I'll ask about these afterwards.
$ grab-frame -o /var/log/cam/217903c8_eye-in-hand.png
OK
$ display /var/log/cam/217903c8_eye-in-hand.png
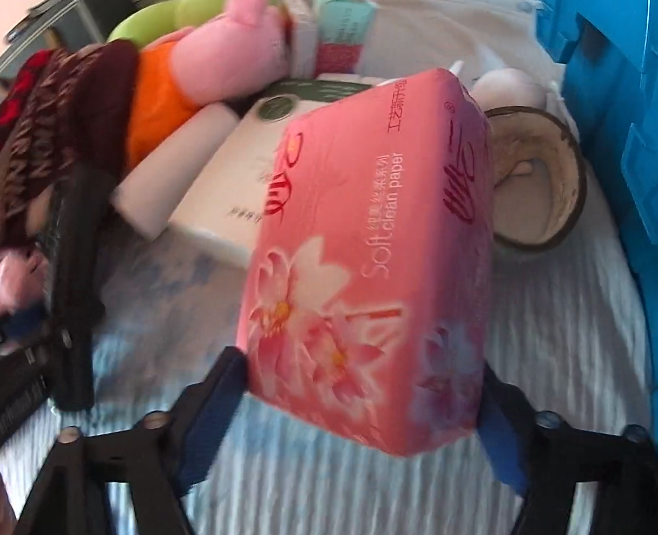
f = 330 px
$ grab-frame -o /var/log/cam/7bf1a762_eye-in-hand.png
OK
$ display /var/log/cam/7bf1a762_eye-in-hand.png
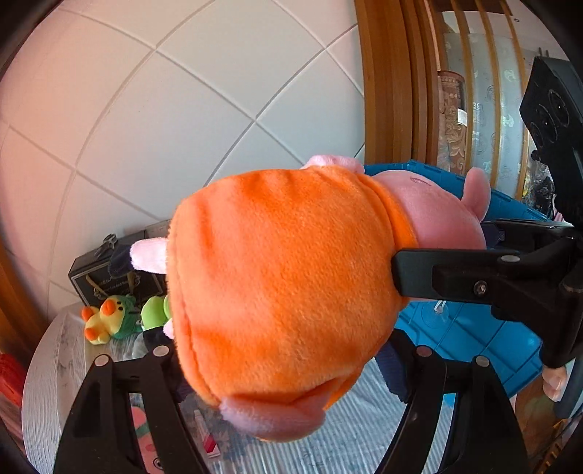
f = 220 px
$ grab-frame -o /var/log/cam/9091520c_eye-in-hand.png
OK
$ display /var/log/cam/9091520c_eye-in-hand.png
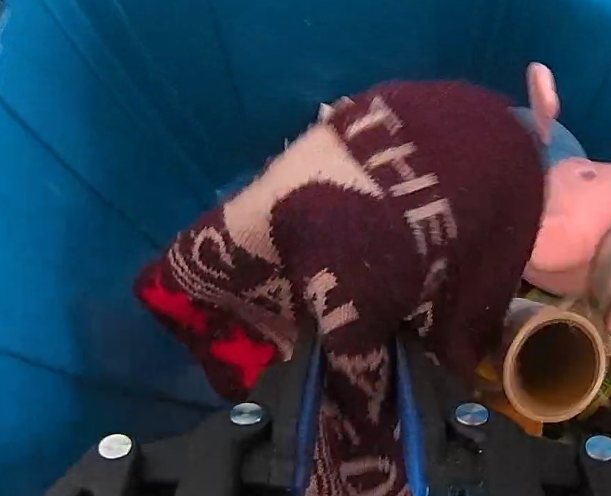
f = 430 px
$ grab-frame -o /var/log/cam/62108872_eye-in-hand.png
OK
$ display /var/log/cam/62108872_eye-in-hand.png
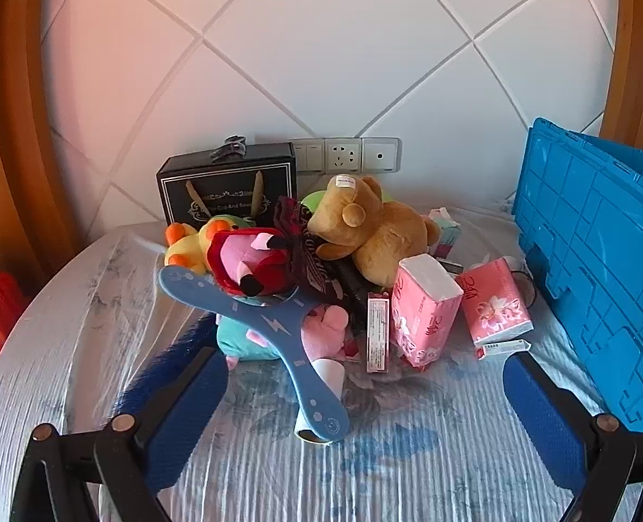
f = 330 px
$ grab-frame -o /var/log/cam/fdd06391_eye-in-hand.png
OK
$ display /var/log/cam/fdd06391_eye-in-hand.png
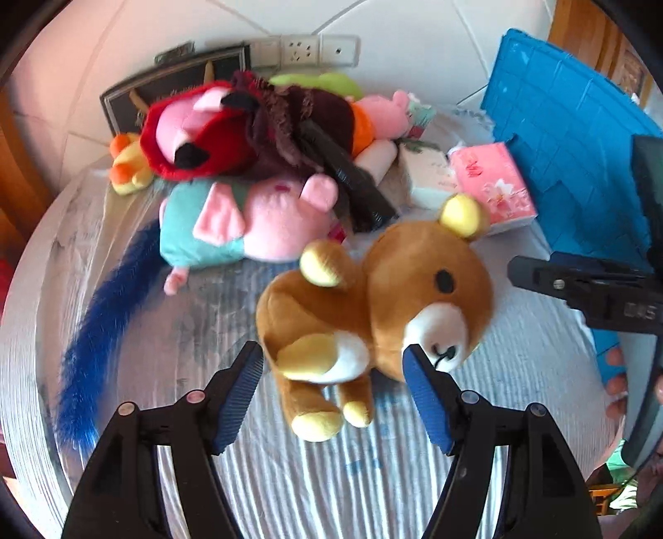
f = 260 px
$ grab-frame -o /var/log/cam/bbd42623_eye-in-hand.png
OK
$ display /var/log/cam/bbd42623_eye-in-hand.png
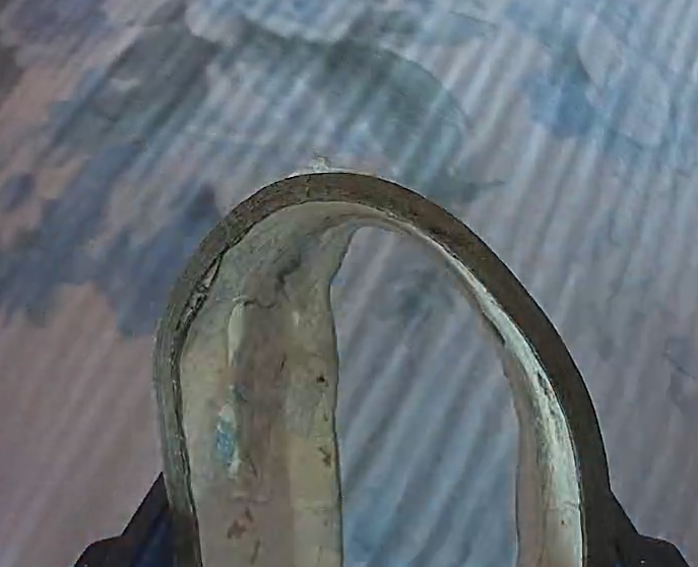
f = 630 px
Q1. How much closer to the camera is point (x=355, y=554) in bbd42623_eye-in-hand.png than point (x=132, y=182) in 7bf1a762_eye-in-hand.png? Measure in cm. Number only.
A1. 38.8

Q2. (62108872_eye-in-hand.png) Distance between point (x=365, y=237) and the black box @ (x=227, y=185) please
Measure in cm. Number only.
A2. 33.1

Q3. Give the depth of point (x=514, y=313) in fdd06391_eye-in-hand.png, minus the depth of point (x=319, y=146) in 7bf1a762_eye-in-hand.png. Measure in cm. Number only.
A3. -46.7

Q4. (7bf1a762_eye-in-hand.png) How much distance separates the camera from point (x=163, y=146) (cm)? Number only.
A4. 54.3

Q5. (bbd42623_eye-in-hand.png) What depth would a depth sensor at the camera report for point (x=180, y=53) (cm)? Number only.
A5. 20.8

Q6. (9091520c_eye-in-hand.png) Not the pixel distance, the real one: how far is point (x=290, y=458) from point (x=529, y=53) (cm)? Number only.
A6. 34.0

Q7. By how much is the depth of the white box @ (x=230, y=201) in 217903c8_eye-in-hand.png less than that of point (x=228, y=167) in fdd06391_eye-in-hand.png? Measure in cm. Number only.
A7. 2.9

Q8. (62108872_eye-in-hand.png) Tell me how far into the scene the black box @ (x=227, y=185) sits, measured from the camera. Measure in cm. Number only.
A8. 62.8

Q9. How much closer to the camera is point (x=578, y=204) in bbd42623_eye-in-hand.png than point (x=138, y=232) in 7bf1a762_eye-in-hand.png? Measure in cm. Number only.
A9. 42.0

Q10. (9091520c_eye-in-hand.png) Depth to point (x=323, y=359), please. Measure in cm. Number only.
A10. 10.0

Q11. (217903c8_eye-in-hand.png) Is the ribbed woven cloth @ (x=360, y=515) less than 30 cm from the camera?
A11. Yes.

